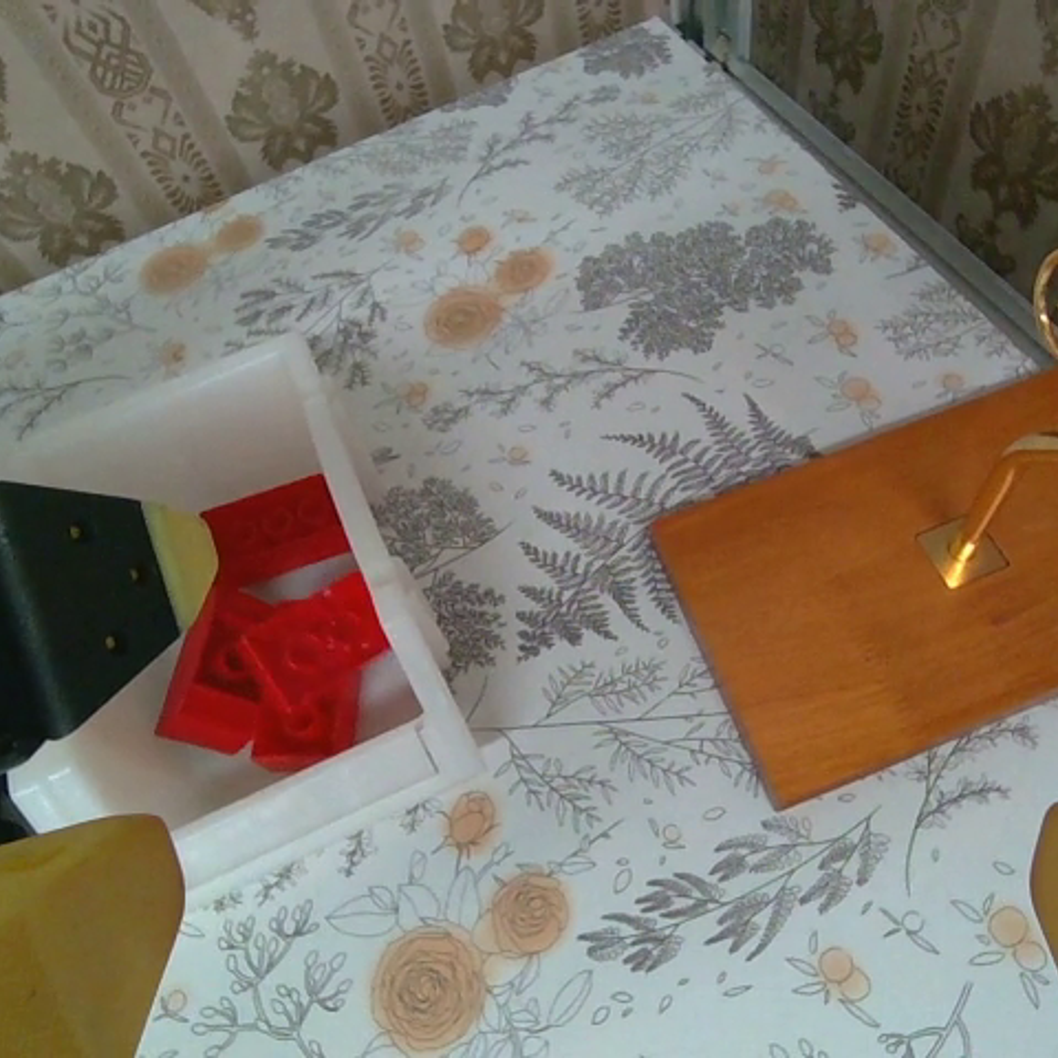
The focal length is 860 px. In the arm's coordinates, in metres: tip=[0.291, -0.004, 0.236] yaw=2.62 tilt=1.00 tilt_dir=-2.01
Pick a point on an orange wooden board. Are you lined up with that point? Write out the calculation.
Orange wooden board: at (847, 660)
Going straight down, the gripper lands at: (697, 989)
Gap right in the image ≈ 0.063 m
Gap up in the image ≈ 0.103 m
Image right, in the arm's axes = (cos(yaw), sin(yaw)) = (cos(2.62), sin(2.62)) = (-0.867, 0.498)
Image up, in the arm's axes = (-sin(yaw), cos(yaw)) = (-0.498, -0.867)
Move = gap right × image right + gap up × image up = 0.063 × (-0.867, 0.498) + 0.103 × (-0.498, -0.867) = (-0.106, -0.058) m
Goal = tip + move = (0.291, -0.004) + (-0.106, -0.058) = (0.185, -0.062) m
Length of the move = √((-0.106)² + (-0.058)²) = 0.121 m
Lined up (within 0.02 m)? 0.121 ≥ 0.02, so no
